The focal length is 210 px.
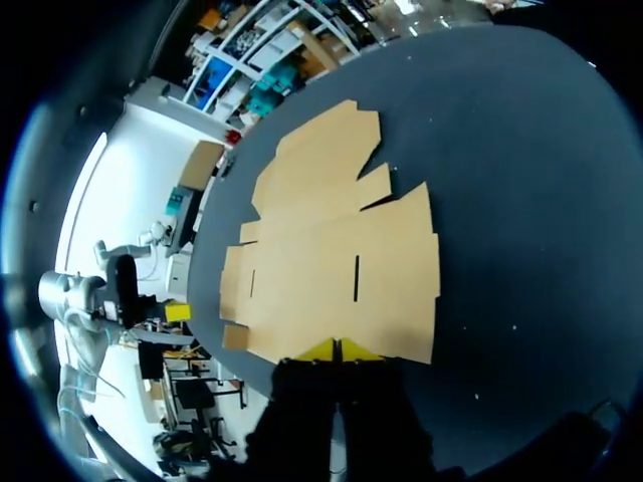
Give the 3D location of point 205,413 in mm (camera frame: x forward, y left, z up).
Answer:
(2162, 2085, -2468)

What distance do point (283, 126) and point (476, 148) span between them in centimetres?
42.2

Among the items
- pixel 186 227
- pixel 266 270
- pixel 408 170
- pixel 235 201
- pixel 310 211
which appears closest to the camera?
pixel 408 170

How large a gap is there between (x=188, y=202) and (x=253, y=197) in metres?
1.167

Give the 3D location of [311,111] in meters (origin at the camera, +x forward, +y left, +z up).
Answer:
(0.347, 0.049, 0.293)

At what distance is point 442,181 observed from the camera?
163mm

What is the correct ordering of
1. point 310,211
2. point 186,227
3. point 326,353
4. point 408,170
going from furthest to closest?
point 186,227
point 310,211
point 408,170
point 326,353

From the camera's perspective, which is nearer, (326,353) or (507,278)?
(326,353)

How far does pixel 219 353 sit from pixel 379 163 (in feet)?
1.481

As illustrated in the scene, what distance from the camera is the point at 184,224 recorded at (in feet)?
3.463

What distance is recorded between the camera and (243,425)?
4.914 feet

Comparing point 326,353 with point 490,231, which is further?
point 490,231

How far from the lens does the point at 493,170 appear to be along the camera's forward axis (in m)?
0.133

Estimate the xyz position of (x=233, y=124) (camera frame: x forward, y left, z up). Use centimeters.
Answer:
(263.2, 169.0, 220.1)

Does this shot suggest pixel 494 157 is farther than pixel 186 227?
No

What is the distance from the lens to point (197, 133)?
235.7 centimetres

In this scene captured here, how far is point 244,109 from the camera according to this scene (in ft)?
7.744

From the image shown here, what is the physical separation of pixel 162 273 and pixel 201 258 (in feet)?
8.615

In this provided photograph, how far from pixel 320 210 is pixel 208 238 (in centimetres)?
46.9

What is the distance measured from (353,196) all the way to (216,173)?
58.24 inches

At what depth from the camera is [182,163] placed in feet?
7.810

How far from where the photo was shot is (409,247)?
0.168 meters

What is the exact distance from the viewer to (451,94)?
0.547 feet
